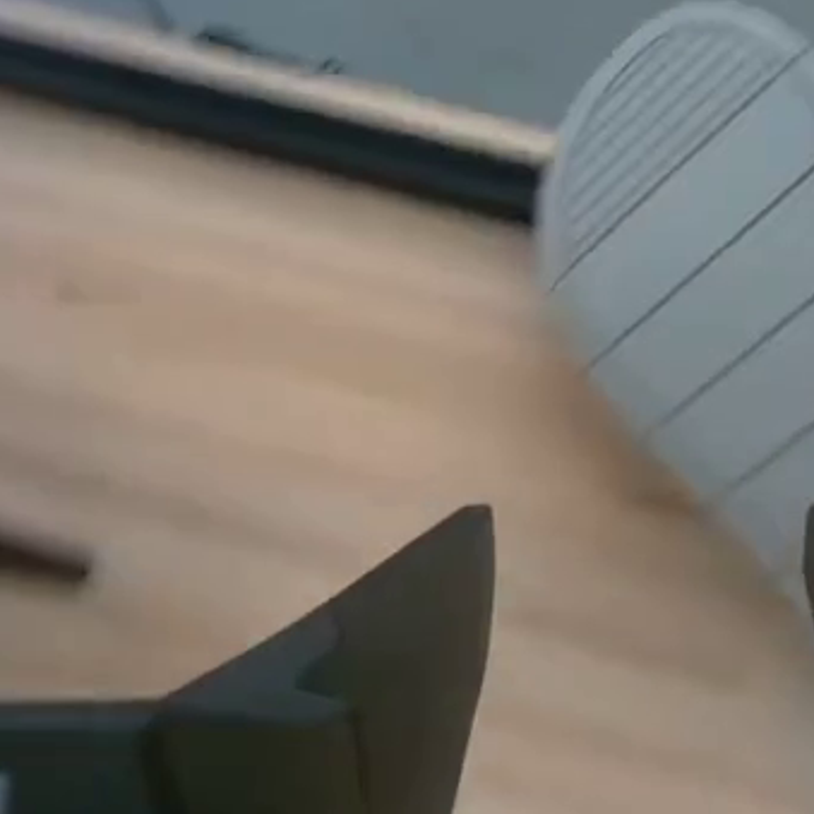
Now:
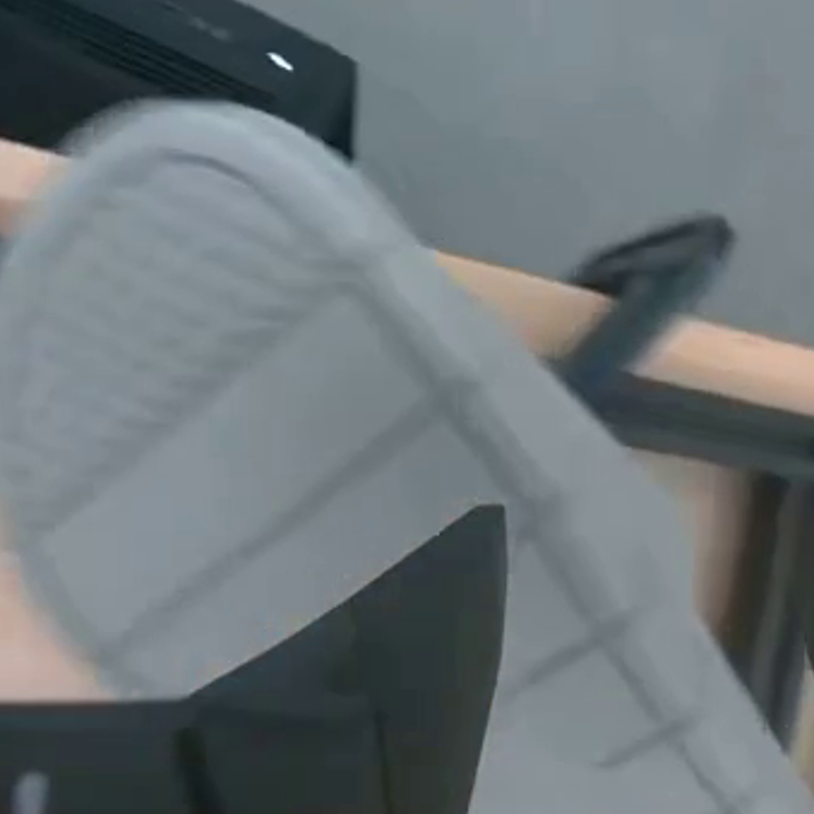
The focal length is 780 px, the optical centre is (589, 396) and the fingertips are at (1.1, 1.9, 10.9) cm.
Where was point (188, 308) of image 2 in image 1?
[685, 106]
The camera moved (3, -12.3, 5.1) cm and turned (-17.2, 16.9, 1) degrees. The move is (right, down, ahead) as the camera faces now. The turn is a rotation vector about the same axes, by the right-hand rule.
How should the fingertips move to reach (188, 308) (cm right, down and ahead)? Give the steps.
In image 1: (685, 106)
Lens distortion: small
Without the rotation = (685, 106) rotated by (17.2, -16.9, -1) degrees = (439, -210)
Disparity in y = -210 − 308 = -518 px
Pixels from centre = -210 − 396 = -606 px
Depth = (focal length × move down − pixels from centre × move ahead) ÷ disparity = (780 × (-12.3) − (-606) × 5.1) ÷ (-518) = (-9594 − (-3090.6)) ÷ (-518) = -6503.4 ÷ (-518) = 12.6 cm
Right of the camera = (x − centre x) × depth ÷ focal length = (188 − 589) × 12.6 ÷ 780 = -6.5 cm
Down from the camera = (y − centre y) × depth ÷ focal length = (308 − 396) × 12.6 ÷ 780 = -1.4 cm
From the fingertips = (right, down, depth) − fingertips = (-6.5, -1.4, 12.6) − (1.1, 1.9, 10.9) = (-7.6, -3.3, 1.7) cm
If I closed now, would that point be between the fingertips? no
